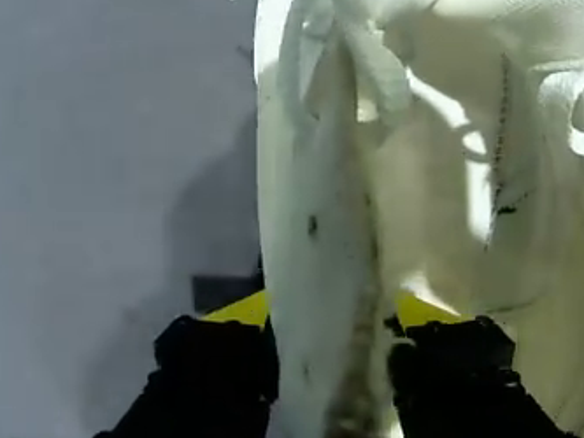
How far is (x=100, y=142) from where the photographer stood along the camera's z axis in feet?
0.500

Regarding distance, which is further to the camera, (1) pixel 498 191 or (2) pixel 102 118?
(2) pixel 102 118

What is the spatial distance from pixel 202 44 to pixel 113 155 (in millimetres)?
63

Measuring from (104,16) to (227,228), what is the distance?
4.82 inches

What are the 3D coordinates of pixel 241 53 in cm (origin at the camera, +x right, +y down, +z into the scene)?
(-2.3, -6.8, 14.4)

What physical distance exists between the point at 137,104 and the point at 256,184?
66mm

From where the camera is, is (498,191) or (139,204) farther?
(139,204)

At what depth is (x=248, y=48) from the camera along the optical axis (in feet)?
0.471

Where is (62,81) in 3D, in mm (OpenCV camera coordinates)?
(-120, -62, 153)

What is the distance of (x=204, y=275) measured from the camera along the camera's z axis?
152 mm

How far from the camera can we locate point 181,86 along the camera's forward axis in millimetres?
147

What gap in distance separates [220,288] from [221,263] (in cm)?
1.1

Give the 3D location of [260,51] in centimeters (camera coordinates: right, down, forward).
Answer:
(-1.5, -6.7, 14.1)

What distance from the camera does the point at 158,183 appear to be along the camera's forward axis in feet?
0.495

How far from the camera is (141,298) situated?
0.155 metres

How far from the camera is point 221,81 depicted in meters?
0.146

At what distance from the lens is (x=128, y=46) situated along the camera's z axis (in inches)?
5.85

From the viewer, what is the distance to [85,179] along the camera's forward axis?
154 millimetres

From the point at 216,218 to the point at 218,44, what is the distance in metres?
0.073
